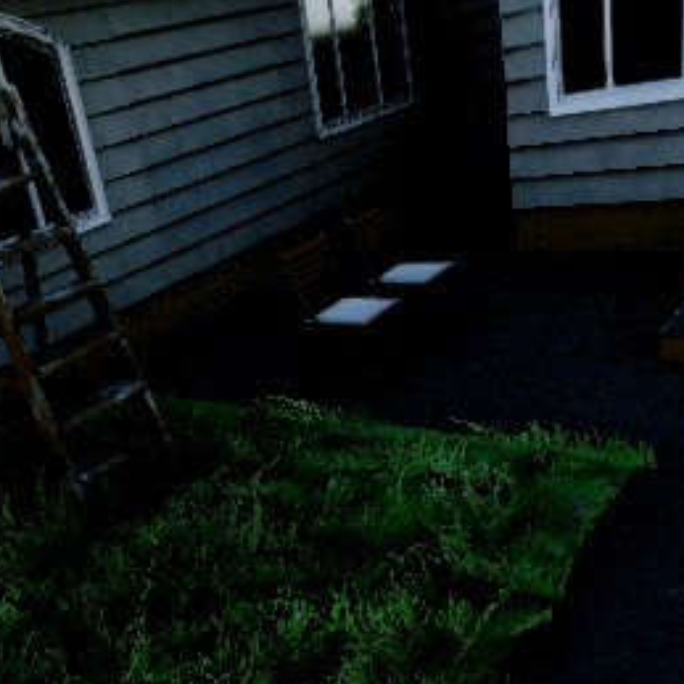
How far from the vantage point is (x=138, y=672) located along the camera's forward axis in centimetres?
319

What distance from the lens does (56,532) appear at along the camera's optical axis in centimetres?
410

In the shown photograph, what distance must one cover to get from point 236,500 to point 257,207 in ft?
14.1

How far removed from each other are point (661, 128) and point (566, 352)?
2.17 metres

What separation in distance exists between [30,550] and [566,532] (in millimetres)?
2518

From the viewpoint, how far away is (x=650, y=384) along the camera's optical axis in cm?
506

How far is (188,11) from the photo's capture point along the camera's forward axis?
7.29 meters

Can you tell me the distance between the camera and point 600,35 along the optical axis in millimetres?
6909

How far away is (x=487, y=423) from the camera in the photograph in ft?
16.0

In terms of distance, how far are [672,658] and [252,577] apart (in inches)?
64.1

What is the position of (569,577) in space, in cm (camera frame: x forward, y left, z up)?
(352, -86, -94)

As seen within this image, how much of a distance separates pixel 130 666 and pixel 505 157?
868 centimetres

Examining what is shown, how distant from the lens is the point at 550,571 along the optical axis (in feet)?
11.7

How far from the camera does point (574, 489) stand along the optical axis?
414 cm

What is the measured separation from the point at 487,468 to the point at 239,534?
4.02 feet

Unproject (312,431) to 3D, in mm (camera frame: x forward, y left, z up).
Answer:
(5107, 210, -553)

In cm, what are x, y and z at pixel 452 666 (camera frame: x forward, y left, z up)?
(307, -37, -117)

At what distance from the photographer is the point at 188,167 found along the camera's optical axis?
7.37 m
